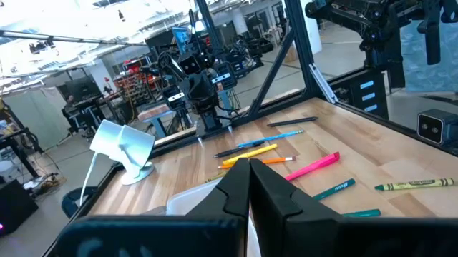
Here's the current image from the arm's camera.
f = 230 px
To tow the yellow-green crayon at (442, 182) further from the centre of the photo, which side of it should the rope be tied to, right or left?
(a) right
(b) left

a

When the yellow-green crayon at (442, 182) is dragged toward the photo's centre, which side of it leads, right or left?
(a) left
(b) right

a

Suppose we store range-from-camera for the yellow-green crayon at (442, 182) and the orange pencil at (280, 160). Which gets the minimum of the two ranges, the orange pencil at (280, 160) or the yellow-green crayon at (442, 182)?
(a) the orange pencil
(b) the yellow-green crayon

b

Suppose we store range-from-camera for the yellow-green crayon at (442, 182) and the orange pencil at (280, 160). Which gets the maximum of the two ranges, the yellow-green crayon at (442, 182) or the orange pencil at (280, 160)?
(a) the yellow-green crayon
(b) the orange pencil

b

